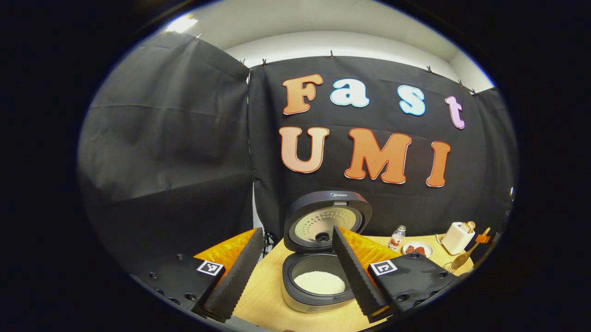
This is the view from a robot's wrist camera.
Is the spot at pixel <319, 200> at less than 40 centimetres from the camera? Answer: yes
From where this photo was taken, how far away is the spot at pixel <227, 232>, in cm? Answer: 79.3 centimetres
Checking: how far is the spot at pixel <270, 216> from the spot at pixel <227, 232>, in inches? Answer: 15.7 inches
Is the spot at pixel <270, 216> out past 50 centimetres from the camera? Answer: yes
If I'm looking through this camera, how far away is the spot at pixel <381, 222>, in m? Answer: 0.741 metres
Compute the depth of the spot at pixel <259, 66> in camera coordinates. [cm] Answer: 90.0 centimetres
